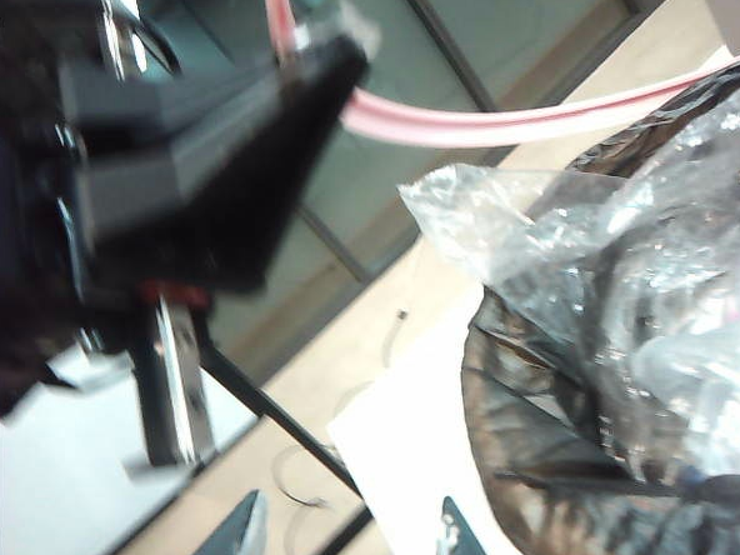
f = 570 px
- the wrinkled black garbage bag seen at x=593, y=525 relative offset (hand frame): right 5.7 centimeters; down 4.7 centimeters; forward 3.1 centimeters
